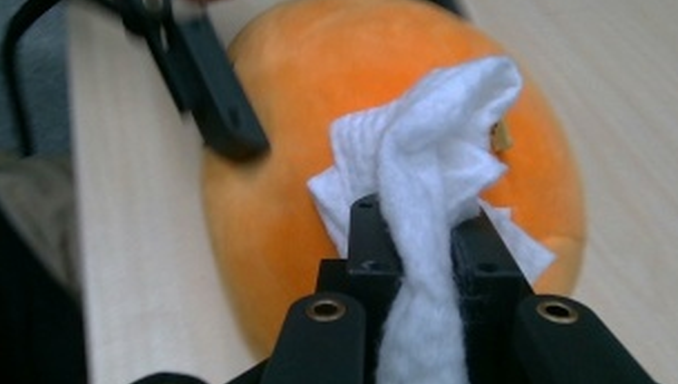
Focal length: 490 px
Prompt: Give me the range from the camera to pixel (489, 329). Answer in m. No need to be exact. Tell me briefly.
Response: Somewhere near 0.08 meters.

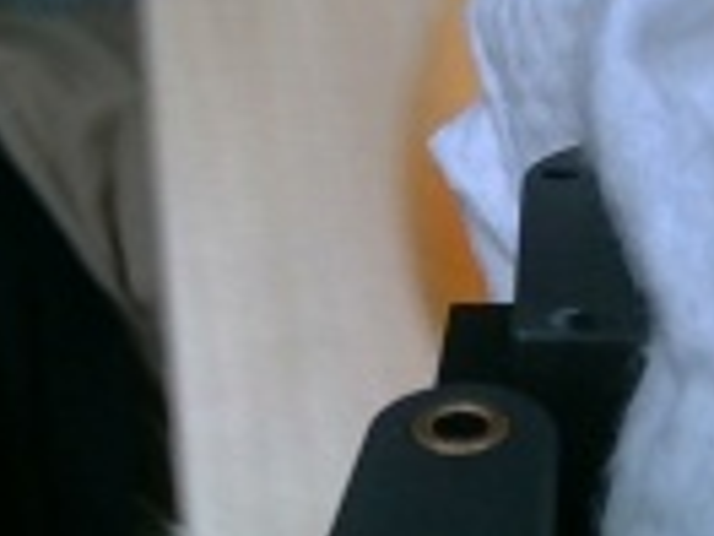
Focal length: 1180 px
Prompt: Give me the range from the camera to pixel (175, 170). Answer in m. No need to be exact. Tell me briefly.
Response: Somewhere near 0.22 meters.

